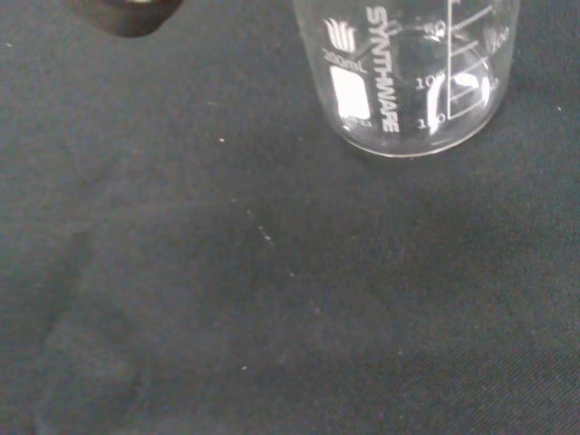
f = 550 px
[INFO] farther one between pixel (430, 237) and pixel (185, 108): pixel (185, 108)
[INFO] farther one between pixel (294, 284) and pixel (27, 81): pixel (27, 81)
[INFO] pixel (539, 211) distance from viewpoint: 16.2 cm
[INFO] lens-to-pixel (276, 327) distance: 16.3 cm
[INFO] pixel (401, 96) observed depth: 15.8 cm
